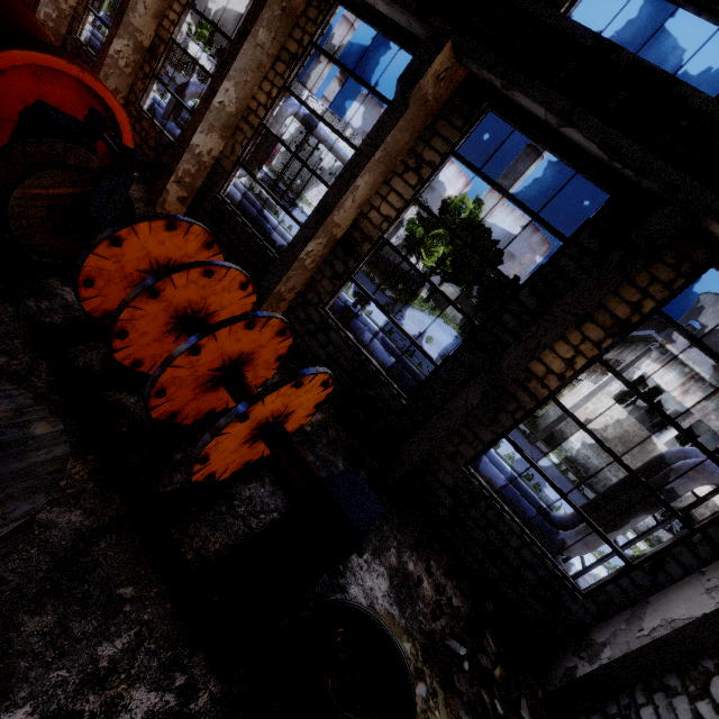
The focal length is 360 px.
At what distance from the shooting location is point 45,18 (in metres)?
11.7

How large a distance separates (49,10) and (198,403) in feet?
52.2

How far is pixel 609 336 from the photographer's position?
5887 mm

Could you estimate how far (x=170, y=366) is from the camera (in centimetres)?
364

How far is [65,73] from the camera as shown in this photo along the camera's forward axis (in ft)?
19.4

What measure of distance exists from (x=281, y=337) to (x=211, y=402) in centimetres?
129

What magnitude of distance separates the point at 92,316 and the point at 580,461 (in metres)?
29.5

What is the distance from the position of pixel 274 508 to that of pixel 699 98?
7.75 metres

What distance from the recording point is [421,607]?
568cm

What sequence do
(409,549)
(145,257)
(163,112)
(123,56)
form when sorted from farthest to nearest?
(163,112), (123,56), (409,549), (145,257)

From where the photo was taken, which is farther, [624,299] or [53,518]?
[624,299]

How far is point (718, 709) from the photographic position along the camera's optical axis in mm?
4250

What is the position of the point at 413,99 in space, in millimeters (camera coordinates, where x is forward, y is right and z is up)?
(6316, 957, 4570)

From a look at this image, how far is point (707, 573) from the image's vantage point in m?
5.34

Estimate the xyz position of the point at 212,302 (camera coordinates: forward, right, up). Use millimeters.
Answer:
(4750, -1937, 750)

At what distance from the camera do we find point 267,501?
5039mm

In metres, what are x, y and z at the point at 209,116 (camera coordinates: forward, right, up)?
(8.56, -3.57, 5.79)

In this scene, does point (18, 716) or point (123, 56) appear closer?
point (18, 716)

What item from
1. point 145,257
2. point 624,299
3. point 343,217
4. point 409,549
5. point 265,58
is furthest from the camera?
point 265,58

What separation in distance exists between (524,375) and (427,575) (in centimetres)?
389

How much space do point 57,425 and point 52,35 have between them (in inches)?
646

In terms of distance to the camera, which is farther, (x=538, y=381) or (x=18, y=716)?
(x=538, y=381)

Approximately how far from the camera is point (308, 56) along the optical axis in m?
8.45
